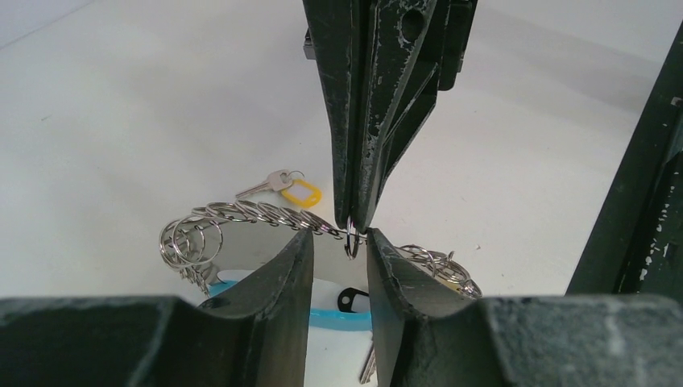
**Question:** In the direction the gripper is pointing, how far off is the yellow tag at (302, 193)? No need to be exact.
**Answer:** 12 centimetres

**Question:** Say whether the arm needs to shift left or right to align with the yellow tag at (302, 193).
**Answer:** left

